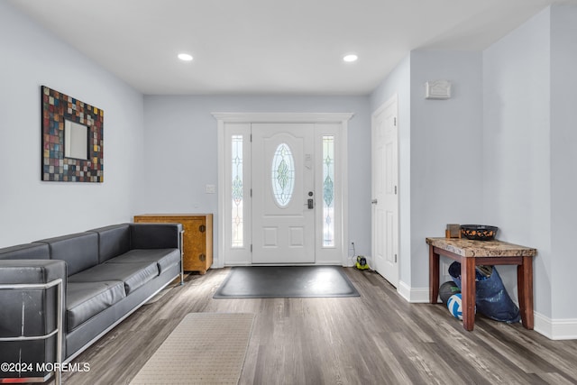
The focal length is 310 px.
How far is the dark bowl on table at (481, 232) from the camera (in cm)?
283.6
